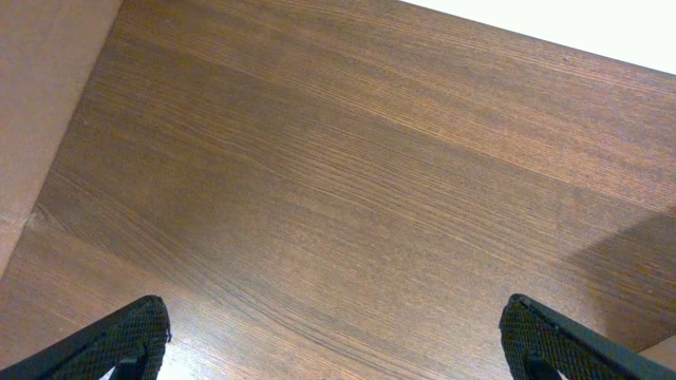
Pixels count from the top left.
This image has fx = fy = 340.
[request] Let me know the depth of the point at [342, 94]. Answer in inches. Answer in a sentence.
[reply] The estimated depth of the point at [342, 94] from the camera is 16.3in.
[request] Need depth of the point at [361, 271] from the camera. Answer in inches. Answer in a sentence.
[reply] The camera sees the point at [361, 271] at a depth of 15.4in.
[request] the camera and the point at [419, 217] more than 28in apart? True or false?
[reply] False.
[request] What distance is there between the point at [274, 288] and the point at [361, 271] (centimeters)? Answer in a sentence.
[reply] Going straight from the point at [274, 288] to the point at [361, 271] covers 10.5cm.
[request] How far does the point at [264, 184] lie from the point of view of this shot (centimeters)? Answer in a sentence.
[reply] Measured from the camera, the point at [264, 184] is 41.7cm away.
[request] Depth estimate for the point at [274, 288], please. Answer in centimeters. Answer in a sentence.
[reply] The camera sees the point at [274, 288] at a depth of 40.2cm.
